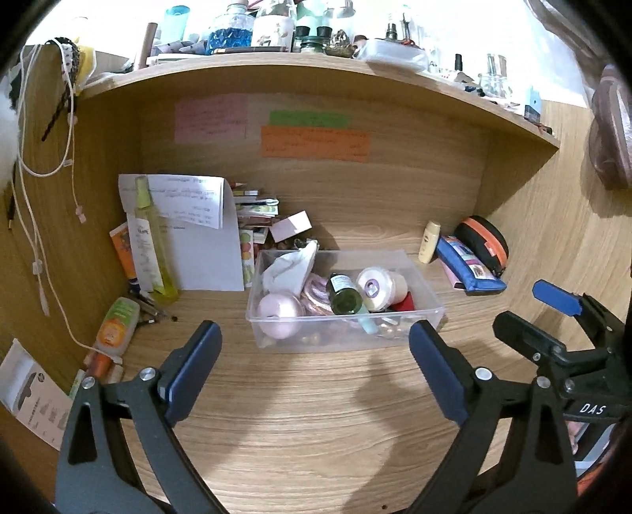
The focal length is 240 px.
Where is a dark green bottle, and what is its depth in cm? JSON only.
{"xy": [344, 294], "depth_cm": 29.5}
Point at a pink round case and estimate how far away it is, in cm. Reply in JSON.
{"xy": [278, 310], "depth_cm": 28.8}
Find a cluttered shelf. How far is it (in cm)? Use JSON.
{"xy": [316, 63], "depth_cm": 18.1}
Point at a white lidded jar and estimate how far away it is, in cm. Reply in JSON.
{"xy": [379, 289], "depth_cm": 33.9}
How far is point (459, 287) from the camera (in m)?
0.45
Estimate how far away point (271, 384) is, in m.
0.27
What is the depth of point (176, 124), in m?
0.36
